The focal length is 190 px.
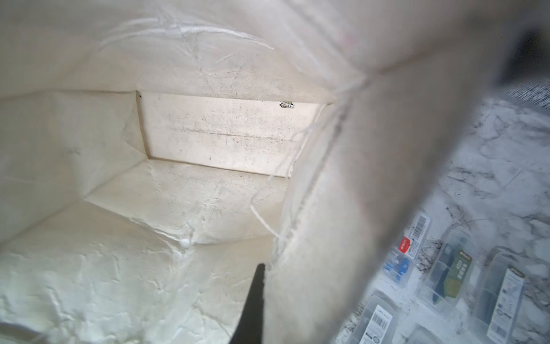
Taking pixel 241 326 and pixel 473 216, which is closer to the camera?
pixel 241 326

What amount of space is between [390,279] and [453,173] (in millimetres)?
232

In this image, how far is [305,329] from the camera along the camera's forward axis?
0.257 feet

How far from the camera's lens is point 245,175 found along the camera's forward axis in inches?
13.63

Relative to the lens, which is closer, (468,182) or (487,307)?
(487,307)

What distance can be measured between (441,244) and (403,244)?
2.64 inches

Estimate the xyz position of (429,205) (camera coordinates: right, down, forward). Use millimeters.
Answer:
(298, 65, 357)

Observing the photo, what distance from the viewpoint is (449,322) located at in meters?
0.301

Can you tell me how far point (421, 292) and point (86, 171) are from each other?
55.6cm

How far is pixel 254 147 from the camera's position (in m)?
0.335

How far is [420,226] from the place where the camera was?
0.347 metres

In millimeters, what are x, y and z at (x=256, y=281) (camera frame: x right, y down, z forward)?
(-5, 44, 80)

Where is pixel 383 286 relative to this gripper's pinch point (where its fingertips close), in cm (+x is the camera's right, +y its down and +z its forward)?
(18.9, 13.2, 22.5)

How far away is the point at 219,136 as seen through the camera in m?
0.341

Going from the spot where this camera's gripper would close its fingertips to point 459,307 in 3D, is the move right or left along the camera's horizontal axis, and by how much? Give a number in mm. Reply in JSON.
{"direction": "right", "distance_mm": 302}

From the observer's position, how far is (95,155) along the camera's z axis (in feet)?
0.974

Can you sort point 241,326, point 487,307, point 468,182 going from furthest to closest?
1. point 468,182
2. point 487,307
3. point 241,326

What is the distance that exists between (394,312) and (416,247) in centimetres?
10.7

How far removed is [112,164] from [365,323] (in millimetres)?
473

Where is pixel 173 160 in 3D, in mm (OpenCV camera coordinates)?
(-189, -15, 379)

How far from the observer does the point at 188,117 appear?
0.339 meters

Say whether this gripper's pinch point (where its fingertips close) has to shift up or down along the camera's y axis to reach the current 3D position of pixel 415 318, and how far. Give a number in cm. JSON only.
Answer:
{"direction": "down", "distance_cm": 17.1}

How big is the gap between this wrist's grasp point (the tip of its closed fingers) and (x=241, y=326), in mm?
36

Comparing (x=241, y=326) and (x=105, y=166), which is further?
(x=105, y=166)

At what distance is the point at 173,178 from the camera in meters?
0.343

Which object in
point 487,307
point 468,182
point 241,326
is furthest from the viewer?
point 468,182

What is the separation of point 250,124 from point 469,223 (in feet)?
1.390
